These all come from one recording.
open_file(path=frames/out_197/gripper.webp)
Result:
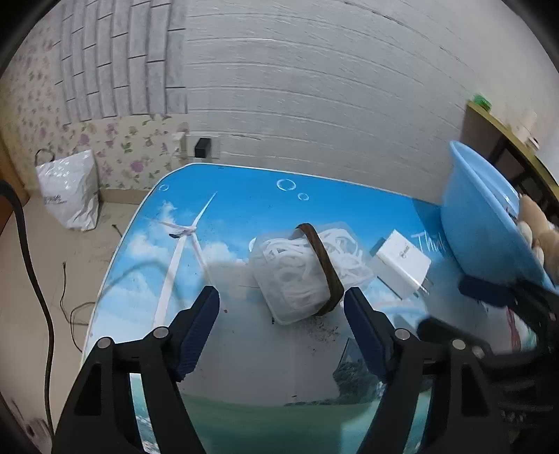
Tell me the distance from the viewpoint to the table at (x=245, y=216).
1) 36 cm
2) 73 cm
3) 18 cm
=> 3)
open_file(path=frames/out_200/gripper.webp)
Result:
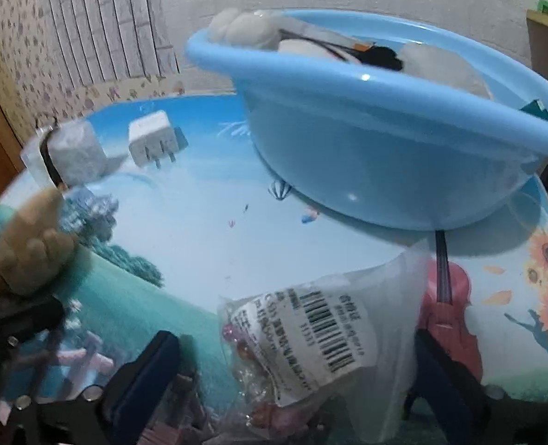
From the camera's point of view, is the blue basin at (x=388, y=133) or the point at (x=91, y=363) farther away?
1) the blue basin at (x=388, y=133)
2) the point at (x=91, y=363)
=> 2)
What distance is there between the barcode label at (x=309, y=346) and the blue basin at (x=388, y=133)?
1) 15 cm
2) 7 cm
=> 2)
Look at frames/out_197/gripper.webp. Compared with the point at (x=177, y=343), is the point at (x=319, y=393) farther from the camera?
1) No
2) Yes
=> 2)
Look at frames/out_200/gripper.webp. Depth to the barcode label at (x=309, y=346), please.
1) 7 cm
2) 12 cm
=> 1)
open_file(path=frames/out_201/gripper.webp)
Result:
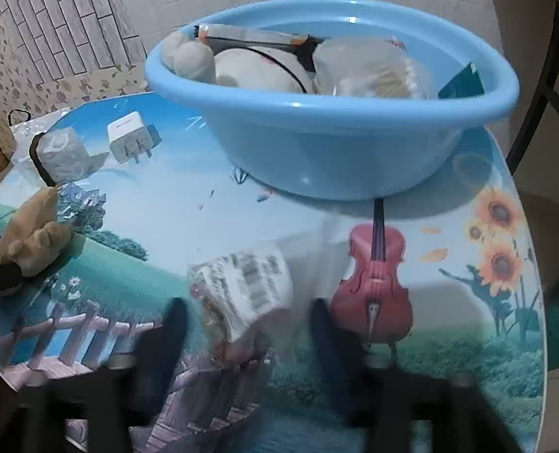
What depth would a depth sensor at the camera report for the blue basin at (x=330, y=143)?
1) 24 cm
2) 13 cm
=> 2)
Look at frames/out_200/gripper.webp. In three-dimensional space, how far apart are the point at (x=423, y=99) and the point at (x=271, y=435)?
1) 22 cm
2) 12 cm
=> 2)
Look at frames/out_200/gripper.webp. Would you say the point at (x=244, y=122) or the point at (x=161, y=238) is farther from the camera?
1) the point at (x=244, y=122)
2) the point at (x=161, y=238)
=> 1)
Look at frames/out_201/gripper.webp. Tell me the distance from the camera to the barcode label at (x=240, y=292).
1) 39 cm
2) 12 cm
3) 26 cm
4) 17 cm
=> 2)
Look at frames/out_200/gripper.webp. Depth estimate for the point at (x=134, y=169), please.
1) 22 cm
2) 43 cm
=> 1)
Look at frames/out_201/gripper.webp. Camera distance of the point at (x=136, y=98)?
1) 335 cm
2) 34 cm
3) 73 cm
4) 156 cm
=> 2)
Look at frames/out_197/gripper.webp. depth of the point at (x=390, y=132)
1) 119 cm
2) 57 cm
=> 2)
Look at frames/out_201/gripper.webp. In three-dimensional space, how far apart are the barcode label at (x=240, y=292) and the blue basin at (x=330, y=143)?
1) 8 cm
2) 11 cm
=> 1)
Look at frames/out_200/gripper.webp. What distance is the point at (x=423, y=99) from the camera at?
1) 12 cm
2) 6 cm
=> 2)
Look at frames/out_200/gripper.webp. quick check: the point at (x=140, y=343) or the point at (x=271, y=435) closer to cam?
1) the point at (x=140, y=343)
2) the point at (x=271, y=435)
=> 2)
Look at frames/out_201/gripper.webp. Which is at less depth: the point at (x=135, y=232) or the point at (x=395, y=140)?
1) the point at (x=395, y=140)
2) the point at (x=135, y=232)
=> 1)
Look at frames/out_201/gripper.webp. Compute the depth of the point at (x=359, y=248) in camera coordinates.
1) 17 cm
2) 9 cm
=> 1)
